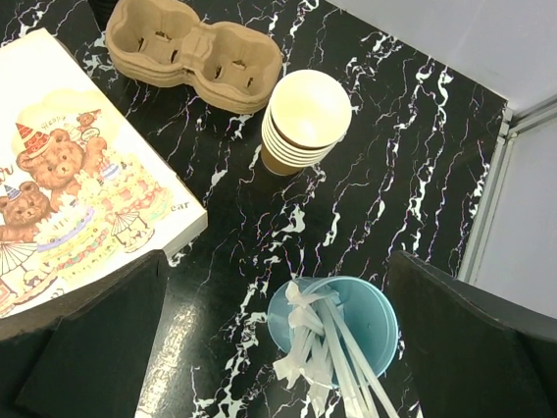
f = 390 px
How far off is the point at [196, 282] from the point at [507, 79]? [millimetres] Return JSON. -> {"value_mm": 580}
Range to the point at [196, 282]? [millimetres] Return JSON. -> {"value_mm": 502}
Under 400 mm from the camera, the point at [507, 79]? Return JSON. -> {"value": false}
depth from camera for the point at [427, 60]
[millimetres] Return JSON. -> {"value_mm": 636}
What's the distance from my viewpoint to the point at [342, 315]? [millimetres] Return JSON. -> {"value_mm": 466}
